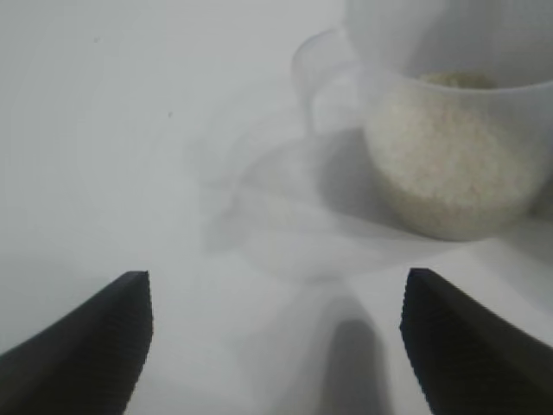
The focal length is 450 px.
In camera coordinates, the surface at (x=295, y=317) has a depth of 16.1 cm.
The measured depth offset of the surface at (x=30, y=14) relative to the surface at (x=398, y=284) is 20.0 cm.
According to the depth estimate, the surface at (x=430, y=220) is 15.6 cm from the camera.
